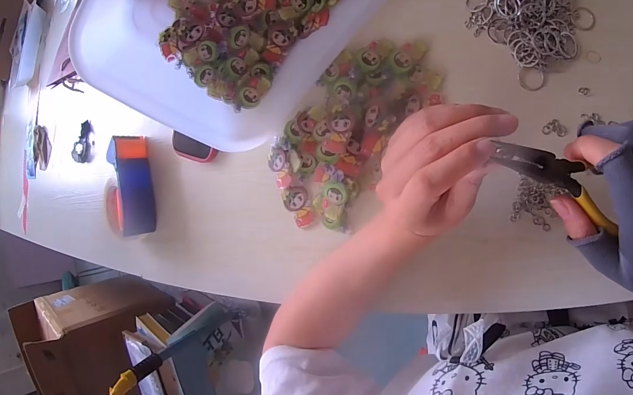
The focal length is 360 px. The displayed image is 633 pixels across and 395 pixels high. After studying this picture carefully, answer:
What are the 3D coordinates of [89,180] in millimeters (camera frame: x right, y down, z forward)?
(-498, -24, 659)

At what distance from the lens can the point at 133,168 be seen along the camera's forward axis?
0.501 metres

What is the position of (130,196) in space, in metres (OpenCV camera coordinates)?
(-0.290, 0.003, 0.498)

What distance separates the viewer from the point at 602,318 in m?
0.287

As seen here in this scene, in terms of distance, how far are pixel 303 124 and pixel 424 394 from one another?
274 millimetres

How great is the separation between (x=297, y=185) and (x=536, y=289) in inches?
10.44

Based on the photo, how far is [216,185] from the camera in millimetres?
446

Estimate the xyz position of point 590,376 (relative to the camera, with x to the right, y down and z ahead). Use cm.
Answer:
(18.7, 14.0, 18.0)

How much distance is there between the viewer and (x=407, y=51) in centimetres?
31.2

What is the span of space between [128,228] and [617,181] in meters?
0.590

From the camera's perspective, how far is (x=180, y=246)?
50.1 centimetres

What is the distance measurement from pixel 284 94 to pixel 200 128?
9.8 centimetres

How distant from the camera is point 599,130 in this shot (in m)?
0.149

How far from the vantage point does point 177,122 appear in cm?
35.3

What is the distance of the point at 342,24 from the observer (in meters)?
0.334

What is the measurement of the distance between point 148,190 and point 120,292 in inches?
41.50

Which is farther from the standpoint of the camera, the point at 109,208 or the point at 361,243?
the point at 109,208

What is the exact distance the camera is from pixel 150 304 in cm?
122.6

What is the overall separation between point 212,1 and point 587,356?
47.9cm
